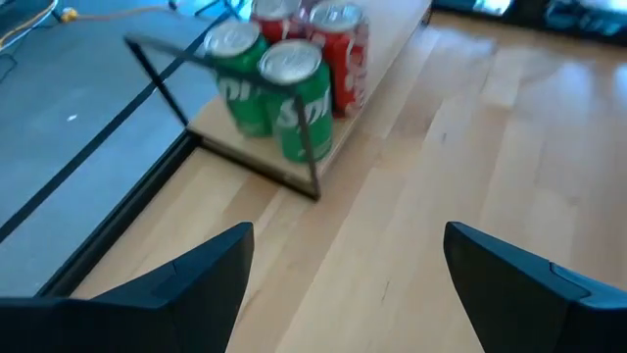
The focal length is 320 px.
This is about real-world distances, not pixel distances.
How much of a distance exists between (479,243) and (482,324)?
0.021m

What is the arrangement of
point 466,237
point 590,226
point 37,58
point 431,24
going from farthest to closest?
point 37,58, point 431,24, point 590,226, point 466,237

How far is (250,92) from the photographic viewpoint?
32.5 cm

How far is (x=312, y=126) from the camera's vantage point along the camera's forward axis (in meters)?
0.308

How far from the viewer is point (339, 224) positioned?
0.376m

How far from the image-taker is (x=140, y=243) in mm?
385

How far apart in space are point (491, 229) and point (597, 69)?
33.3cm

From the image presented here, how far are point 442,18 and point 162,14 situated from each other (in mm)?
2330

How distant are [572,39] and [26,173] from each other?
2.152m

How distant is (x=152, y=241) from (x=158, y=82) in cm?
18.9

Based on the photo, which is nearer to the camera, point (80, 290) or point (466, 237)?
point (466, 237)

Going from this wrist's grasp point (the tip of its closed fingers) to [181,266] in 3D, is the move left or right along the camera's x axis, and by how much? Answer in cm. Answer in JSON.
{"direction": "left", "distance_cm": 4.1}

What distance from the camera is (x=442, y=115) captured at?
448 millimetres

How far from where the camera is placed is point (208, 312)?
0.073 meters

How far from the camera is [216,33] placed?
31.2 centimetres

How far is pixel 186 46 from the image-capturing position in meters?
2.024

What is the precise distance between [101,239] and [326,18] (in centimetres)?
36.2

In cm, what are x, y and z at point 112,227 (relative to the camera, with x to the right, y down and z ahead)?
(-25.0, 5.9, 38.5)

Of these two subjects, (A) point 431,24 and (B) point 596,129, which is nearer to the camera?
(B) point 596,129

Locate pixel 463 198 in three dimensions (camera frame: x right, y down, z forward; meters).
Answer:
(0.177, 0.022, 0.379)

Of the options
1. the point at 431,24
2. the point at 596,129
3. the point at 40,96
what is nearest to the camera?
the point at 596,129

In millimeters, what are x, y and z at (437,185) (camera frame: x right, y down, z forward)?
(149, 7, 391)

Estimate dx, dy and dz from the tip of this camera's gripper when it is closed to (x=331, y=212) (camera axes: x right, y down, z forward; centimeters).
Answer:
(0.8, 2.0, 27.6)

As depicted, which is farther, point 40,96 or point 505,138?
point 40,96

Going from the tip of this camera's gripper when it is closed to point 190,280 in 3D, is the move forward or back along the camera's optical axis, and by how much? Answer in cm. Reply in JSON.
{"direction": "back", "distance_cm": 4.4}

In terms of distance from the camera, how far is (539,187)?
0.377 metres

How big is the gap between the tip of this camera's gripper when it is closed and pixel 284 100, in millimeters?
193
